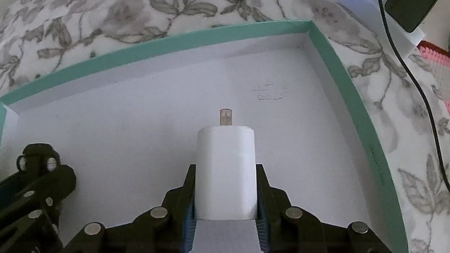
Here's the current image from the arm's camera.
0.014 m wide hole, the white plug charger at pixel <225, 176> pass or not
No.

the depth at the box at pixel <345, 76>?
0.133 m.

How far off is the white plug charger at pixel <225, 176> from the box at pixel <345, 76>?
0.106 m.

